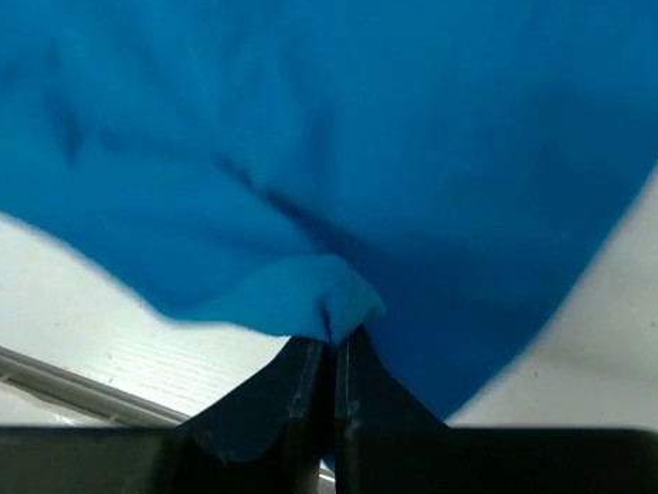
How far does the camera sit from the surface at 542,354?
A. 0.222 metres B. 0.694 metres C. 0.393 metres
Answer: A.
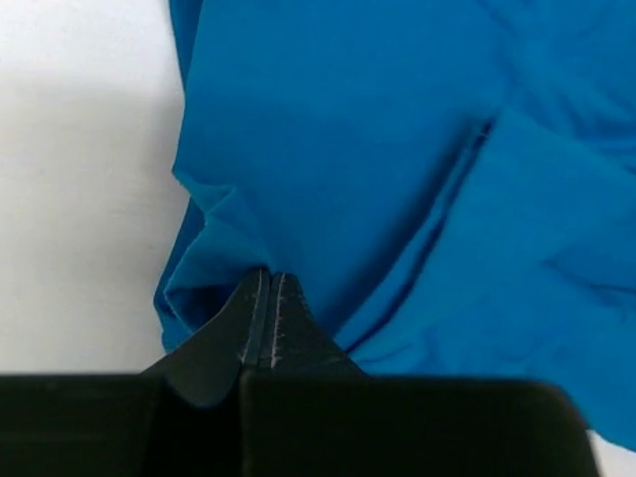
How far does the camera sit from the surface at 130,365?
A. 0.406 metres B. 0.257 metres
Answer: B.
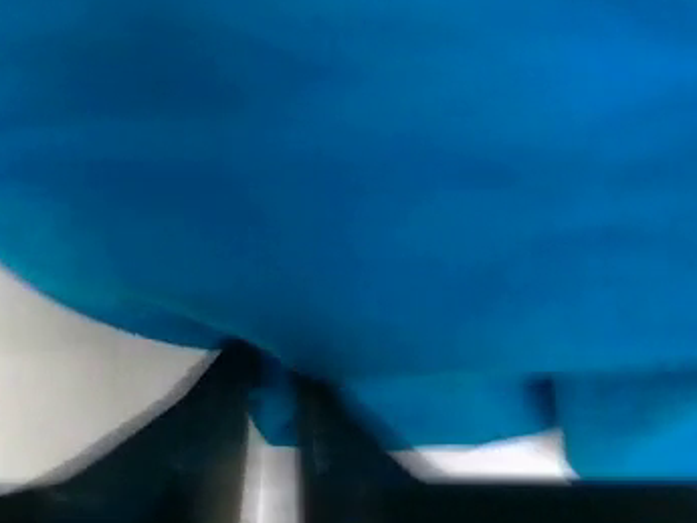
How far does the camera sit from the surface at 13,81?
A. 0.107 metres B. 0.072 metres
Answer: A.
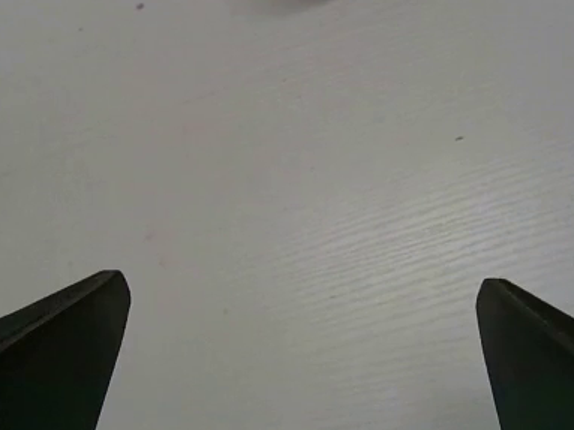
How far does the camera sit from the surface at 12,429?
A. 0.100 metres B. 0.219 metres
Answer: A.
